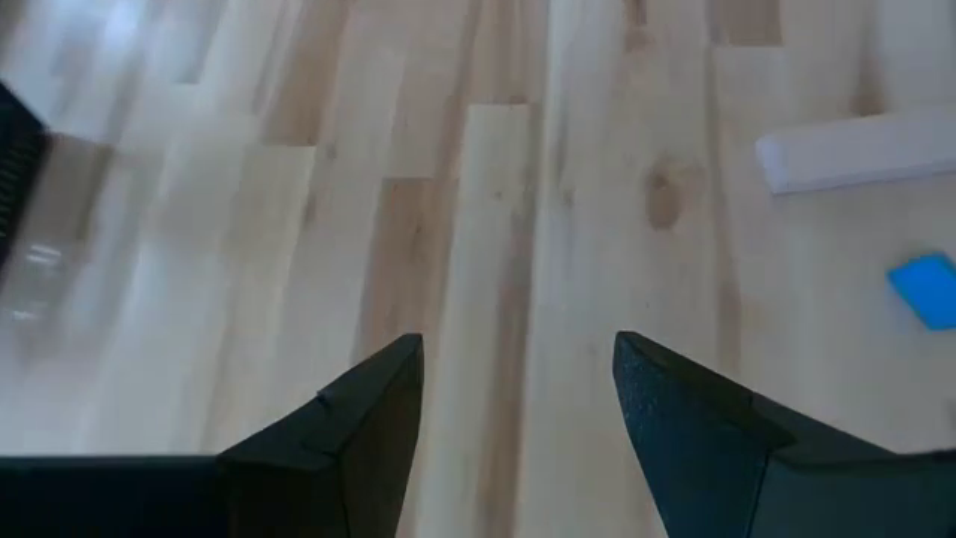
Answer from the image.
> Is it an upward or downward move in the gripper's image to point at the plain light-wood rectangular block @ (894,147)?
up
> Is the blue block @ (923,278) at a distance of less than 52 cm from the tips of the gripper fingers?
yes
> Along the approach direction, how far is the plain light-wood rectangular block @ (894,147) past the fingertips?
around 14.9 cm
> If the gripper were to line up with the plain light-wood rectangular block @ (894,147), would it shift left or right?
right
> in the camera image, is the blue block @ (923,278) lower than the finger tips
no
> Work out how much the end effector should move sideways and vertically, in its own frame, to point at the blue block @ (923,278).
18.8 cm to the right / 2.0 cm down
